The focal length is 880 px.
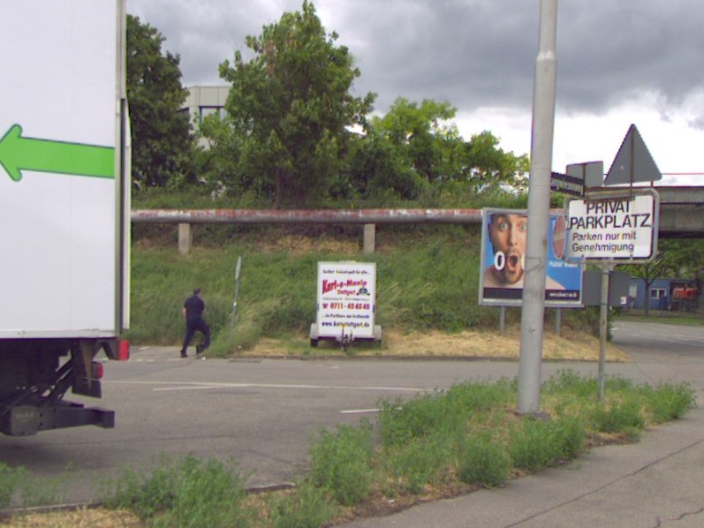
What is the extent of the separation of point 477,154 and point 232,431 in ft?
133

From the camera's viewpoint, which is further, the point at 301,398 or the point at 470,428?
the point at 301,398

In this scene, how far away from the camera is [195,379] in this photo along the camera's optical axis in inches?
563

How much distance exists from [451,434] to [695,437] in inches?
146

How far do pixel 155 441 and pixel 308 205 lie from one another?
88.1 ft

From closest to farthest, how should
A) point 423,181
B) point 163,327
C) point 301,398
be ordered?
point 301,398
point 163,327
point 423,181

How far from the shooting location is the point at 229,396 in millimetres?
11718

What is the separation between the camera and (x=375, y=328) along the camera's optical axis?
23178 millimetres

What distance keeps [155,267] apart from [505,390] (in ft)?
73.8

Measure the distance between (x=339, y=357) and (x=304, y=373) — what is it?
554 cm

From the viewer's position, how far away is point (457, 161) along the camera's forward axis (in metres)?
42.9

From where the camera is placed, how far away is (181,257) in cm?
3180

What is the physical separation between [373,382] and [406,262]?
1650cm

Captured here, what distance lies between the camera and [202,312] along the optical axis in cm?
2193

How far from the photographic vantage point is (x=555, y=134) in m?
9.62

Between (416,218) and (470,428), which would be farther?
(416,218)

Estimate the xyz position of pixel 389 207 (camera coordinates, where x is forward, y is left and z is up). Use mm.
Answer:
(32715, -1301, 1967)

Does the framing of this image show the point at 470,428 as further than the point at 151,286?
No

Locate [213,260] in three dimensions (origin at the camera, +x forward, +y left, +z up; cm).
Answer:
(3146, 504, 11)

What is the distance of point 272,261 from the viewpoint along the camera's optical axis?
1222 inches

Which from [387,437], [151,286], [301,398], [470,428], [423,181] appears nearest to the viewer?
[387,437]

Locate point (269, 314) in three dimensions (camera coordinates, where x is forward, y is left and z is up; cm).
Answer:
(2697, 255, -152)

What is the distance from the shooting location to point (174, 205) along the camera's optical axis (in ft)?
114
